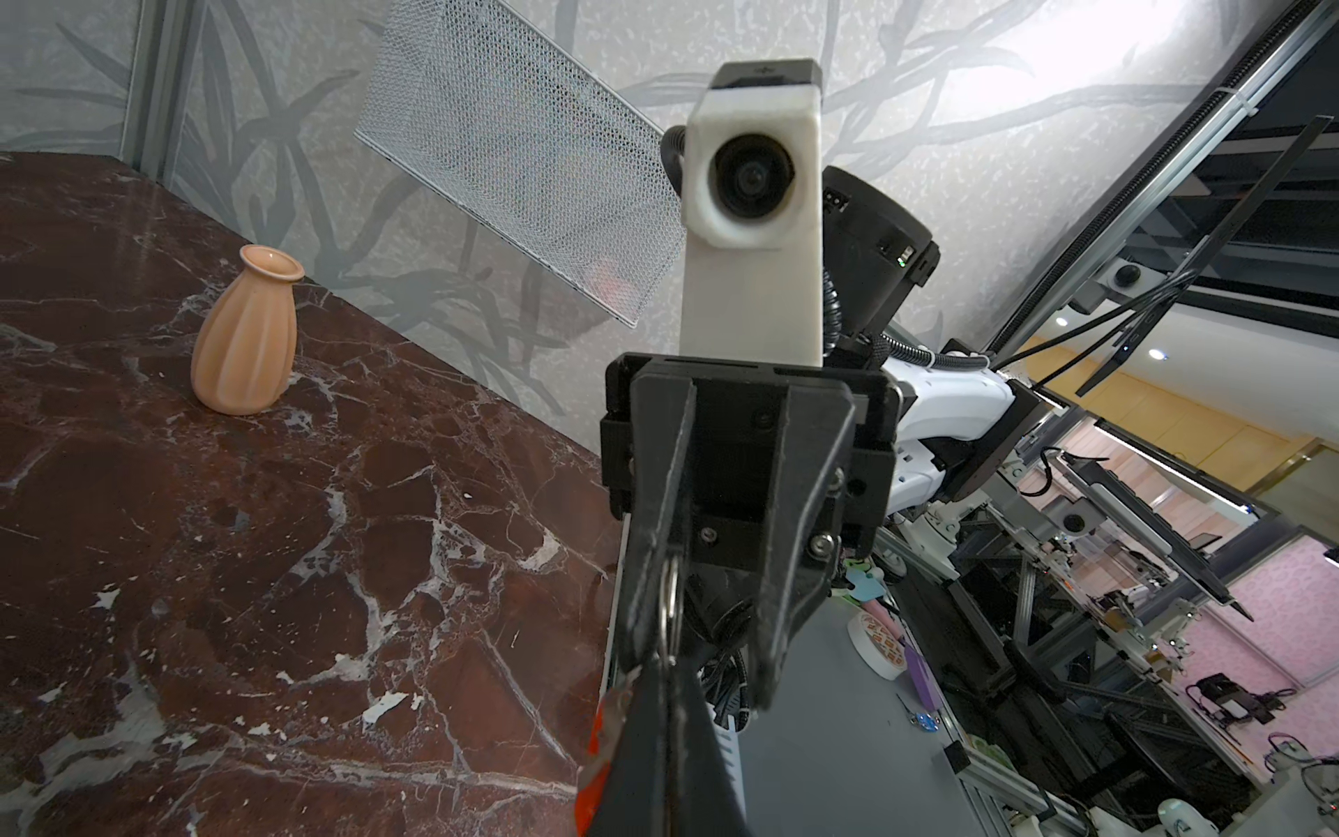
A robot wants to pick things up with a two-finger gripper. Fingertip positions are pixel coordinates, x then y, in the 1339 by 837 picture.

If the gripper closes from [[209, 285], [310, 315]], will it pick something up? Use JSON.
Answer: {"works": true}

